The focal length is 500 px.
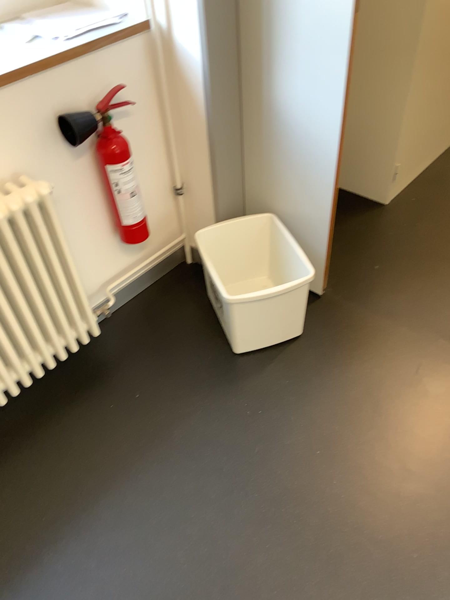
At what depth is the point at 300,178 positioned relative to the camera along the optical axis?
5.63ft

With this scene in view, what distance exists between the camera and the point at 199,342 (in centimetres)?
186

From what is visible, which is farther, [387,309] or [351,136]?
[351,136]

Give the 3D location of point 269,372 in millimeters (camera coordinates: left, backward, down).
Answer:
(-160, -1752, 278)

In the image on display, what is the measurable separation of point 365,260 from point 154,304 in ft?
3.02

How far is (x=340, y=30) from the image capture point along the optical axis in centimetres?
134

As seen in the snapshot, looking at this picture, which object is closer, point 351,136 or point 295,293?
point 295,293

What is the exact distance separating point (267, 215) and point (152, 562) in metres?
1.23

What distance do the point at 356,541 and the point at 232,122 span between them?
1371 millimetres

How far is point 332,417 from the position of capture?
1.61 m

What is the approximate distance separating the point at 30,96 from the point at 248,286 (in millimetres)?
999

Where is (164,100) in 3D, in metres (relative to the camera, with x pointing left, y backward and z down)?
(0.21, -1.73, -0.67)

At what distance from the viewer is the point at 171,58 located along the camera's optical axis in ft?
5.28

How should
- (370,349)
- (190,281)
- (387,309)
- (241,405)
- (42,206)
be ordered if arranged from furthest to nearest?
(190,281), (387,309), (370,349), (241,405), (42,206)

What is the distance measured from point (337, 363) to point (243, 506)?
61 centimetres

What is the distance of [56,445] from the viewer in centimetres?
159

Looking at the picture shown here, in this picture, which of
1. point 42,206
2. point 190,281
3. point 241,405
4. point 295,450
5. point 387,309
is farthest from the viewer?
point 190,281

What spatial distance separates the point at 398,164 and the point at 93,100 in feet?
4.94

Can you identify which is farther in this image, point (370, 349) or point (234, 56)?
point (370, 349)

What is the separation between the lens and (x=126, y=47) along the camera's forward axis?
1554 millimetres

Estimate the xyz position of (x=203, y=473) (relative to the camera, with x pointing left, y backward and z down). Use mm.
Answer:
(60, -1492, 539)

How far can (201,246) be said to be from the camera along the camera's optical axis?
73.2 inches

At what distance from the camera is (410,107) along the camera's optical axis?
2168 mm
